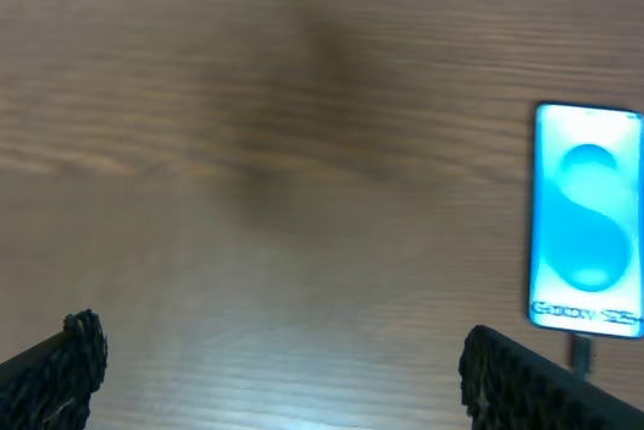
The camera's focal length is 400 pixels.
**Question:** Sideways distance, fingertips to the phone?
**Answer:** It's 21.4 cm to the right.

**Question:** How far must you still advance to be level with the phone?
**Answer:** Something like 17.6 cm.

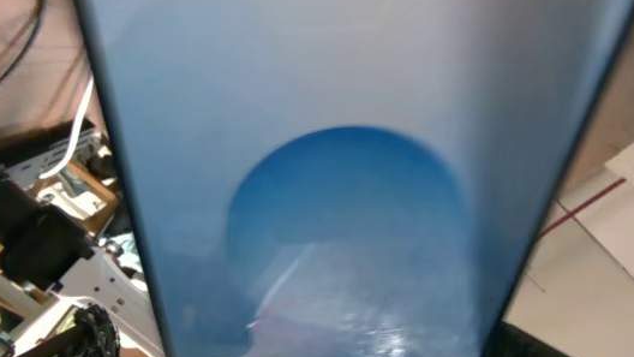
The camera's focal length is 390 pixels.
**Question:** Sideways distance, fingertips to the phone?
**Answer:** It's 0.9 cm to the right.

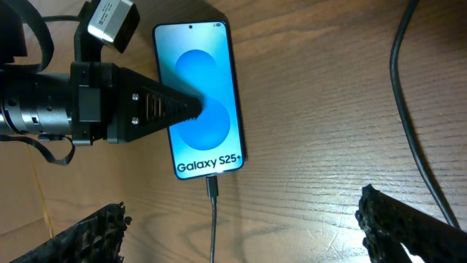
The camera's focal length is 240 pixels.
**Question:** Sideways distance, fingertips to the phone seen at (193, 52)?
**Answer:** It's 4.0 cm to the left.

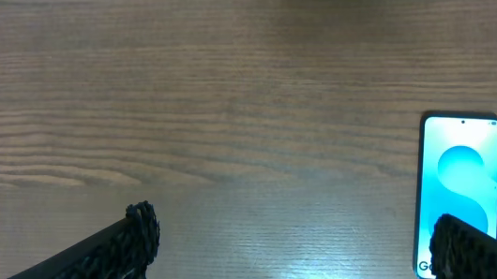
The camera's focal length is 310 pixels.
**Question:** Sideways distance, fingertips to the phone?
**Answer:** It's 15.8 cm to the right.

